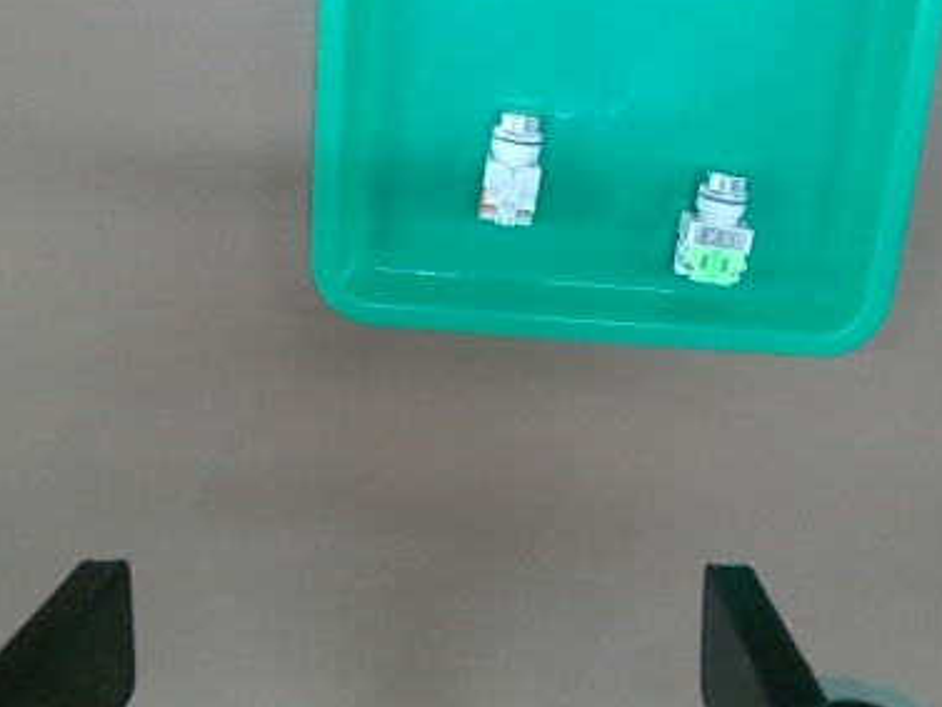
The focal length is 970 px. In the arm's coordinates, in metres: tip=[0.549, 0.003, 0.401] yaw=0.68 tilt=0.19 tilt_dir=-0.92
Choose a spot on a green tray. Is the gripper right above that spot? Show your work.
Green tray: pixel (693, 16)
Where the gripper would land: (466, 136)
Offset right in the picture: about 0.129 m
Offset up in the picture: about 0.064 m
Picture right, in the arm's axes = (cos(yaw), sin(yaw)) = (cos(0.68), sin(0.68)) = (0.778, 0.629)
Picture up, in the arm's axes = (-sin(yaw), cos(yaw)) = (-0.629, 0.778)
Move = offset right * picture right + offset up * picture up = 0.129 * (0.778, 0.629) + 0.064 * (-0.629, 0.778) = (0.060, 0.131) m
Goal = tip + move = (0.549, 0.003) + (0.060, 0.131) = (0.609, 0.134) m
Length of the move = sqrt(0.060^2 + 0.131^2) = 0.144 m
Lined up (within 0.02 m)? 0.144 >= 0.02, so no
